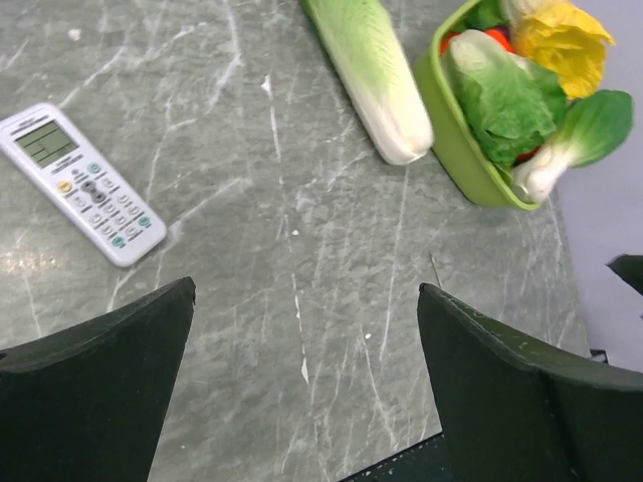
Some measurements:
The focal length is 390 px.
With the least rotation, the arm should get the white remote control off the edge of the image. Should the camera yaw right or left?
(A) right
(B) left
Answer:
(A) right
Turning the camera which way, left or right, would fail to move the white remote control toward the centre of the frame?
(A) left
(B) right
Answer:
(B) right
